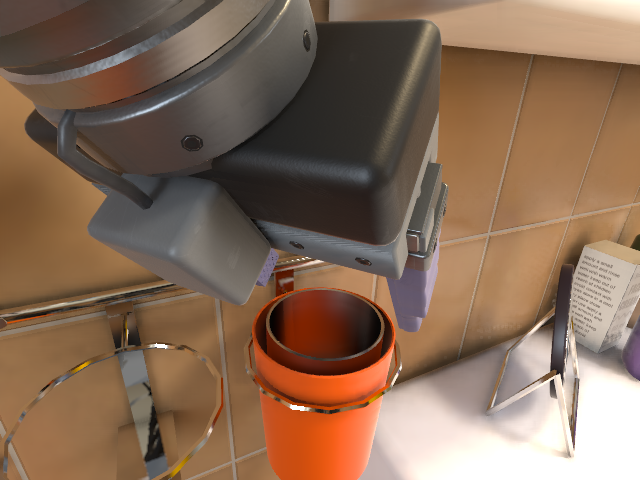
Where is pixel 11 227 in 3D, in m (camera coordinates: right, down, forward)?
(-0.175, -0.007, 0.200)

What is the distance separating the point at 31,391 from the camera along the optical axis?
0.240m

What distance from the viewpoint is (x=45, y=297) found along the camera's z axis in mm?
222

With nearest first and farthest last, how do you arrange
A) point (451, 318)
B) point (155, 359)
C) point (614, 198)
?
1. point (155, 359)
2. point (451, 318)
3. point (614, 198)

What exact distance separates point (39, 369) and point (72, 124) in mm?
248

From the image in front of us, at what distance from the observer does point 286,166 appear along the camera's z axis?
0.069 meters

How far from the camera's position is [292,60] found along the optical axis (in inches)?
2.76

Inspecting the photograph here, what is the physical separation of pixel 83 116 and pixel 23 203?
18.3 centimetres

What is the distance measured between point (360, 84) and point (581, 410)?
47.4cm

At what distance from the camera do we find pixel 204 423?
12.50 inches

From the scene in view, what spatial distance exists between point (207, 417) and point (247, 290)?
27.0 centimetres

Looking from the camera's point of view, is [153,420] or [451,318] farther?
[451,318]

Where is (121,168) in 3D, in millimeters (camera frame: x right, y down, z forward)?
(-42, -15, 75)

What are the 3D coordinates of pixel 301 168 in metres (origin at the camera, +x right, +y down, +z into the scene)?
(-0.004, -0.014, 0.068)

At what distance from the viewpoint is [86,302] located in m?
0.223

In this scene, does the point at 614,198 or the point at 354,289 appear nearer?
the point at 354,289

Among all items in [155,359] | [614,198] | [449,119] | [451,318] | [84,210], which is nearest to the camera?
[84,210]

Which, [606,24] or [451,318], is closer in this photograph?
[606,24]

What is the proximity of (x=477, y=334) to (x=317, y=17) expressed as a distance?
41.5 cm

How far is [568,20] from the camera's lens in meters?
0.160

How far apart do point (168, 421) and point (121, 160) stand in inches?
11.07

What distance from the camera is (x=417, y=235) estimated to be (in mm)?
96

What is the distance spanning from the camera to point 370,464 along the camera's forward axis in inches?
14.58
